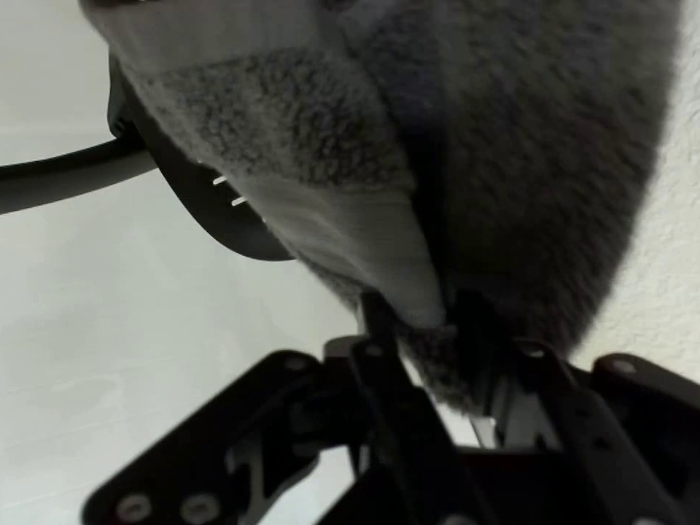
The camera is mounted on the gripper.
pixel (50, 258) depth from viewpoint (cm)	117.5
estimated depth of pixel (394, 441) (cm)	8.9
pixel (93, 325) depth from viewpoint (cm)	117.6
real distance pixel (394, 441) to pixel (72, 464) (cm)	121.6
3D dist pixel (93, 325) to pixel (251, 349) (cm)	35.4
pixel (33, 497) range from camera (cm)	104.3
